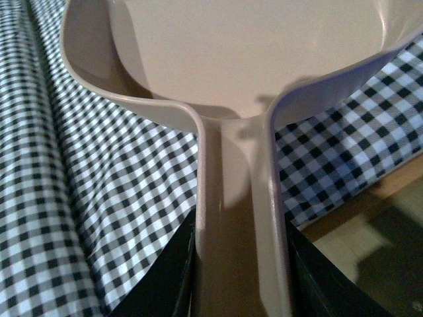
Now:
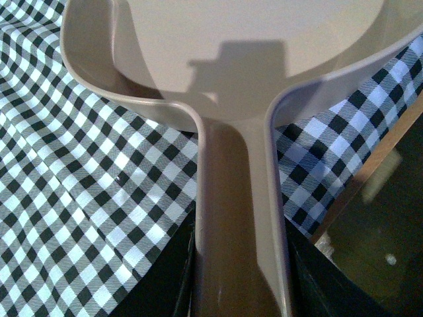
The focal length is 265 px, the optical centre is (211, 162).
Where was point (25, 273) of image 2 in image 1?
[152, 174]
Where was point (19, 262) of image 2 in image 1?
[150, 167]
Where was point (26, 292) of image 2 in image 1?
[150, 185]
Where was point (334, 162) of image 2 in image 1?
[373, 155]
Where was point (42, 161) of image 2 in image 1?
hidden
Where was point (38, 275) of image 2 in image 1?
[160, 177]
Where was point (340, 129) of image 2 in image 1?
[383, 135]
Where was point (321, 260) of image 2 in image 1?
on the gripper
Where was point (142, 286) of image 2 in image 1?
on the gripper
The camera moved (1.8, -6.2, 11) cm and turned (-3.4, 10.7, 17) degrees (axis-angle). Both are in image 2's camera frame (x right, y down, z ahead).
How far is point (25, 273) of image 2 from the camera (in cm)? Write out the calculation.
Match in image 1: (152, 174)
Lens distortion: small
With the camera's turn undone = (152, 174) rotated by (3.4, -10.7, -17) degrees = (102, 184)
Parallax in y = 184 - 273 = -89 px
Pixels from centre = 184 - 162 = 22 px
Depth = (focal length * move down - pixels from centre * move ahead) / parallax = (265 * (-6.2) - 22 * 11) / (-89) = (-1643 - 242) / (-89) = -1885 / (-89) = 21.2 cm
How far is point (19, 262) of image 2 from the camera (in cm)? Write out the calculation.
Match in image 1: (150, 167)
Lens distortion: small
With the camera's turn undone = (150, 167) rotated by (3.4, -10.7, -17) degrees = (98, 178)
Parallax in y = 178 - 262 = -84 px
Pixels from centre = 178 - 162 = 16 px
Depth = (focal length * move down - pixels from centre * move ahead) / parallax = (265 * (-6.2) - 16 * 11) / (-84) = (-1643 - 176) / (-84) = -1819 / (-84) = 21.7 cm
